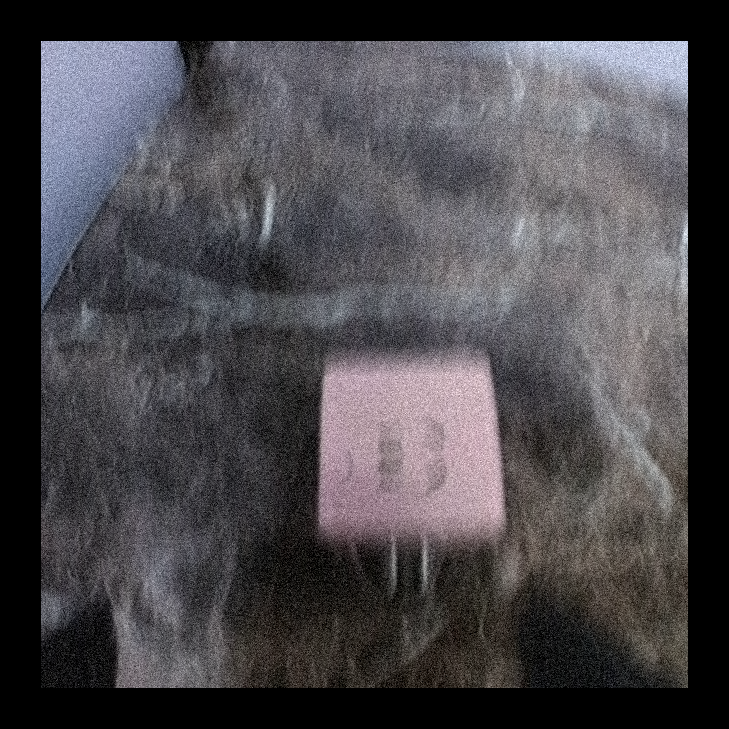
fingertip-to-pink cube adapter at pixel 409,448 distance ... 7 cm
